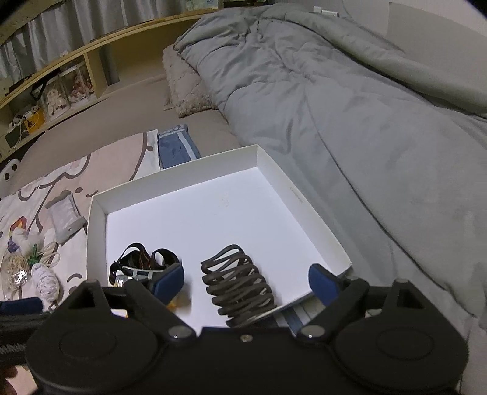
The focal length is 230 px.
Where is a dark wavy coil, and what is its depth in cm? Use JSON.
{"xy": [242, 294], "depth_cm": 22.4}
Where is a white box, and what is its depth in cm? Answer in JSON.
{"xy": [193, 209], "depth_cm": 36.3}
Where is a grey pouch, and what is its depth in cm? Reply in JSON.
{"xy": [63, 211], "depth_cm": 35.2}
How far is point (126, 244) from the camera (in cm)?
31.7
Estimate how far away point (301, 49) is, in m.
0.469
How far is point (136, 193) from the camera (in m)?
0.358
